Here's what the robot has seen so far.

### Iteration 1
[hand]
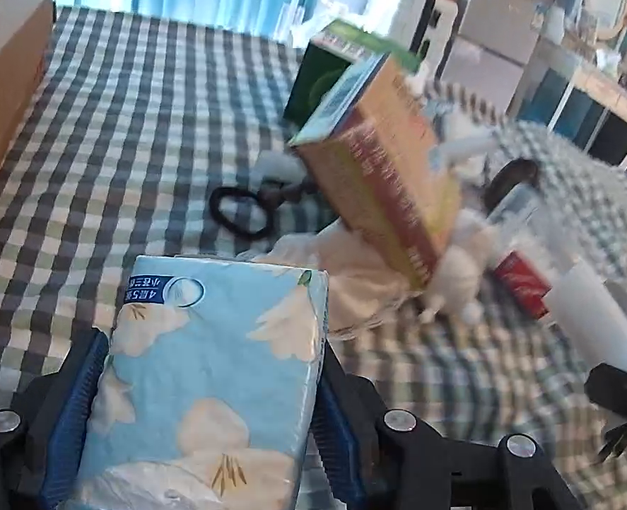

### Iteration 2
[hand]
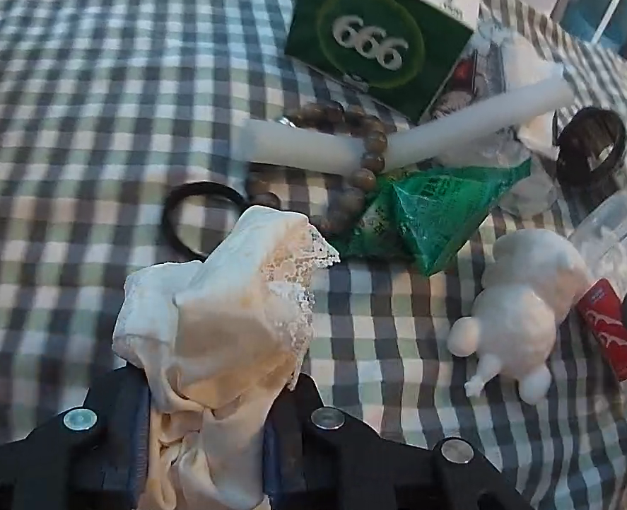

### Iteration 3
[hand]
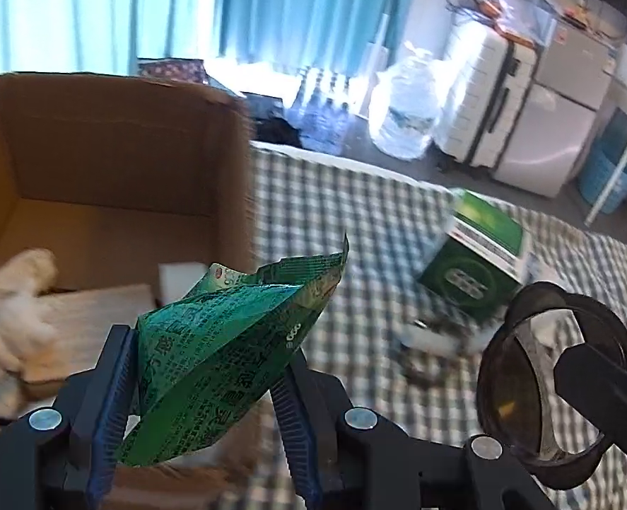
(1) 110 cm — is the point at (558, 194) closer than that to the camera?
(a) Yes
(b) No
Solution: (b)
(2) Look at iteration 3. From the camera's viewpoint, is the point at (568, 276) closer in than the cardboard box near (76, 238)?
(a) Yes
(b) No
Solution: (b)
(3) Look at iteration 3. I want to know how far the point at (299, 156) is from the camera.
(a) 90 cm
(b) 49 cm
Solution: (b)
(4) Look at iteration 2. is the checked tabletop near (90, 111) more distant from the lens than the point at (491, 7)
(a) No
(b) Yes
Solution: (a)
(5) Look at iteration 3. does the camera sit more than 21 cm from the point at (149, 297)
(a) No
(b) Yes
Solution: (b)
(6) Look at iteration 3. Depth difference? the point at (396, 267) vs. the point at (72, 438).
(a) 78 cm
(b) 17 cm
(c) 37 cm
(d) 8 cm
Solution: (c)
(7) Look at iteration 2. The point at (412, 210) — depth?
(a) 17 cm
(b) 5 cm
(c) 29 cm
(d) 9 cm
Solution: (a)
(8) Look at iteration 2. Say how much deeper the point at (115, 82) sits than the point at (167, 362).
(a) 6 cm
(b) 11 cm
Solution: (b)
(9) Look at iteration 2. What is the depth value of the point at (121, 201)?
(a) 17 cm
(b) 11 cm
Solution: (a)
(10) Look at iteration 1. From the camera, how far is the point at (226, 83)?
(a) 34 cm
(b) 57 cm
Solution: (a)
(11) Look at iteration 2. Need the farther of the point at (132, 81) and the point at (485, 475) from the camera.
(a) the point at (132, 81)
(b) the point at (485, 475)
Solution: (a)
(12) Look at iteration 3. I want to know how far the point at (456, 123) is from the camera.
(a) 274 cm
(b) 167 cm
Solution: (b)
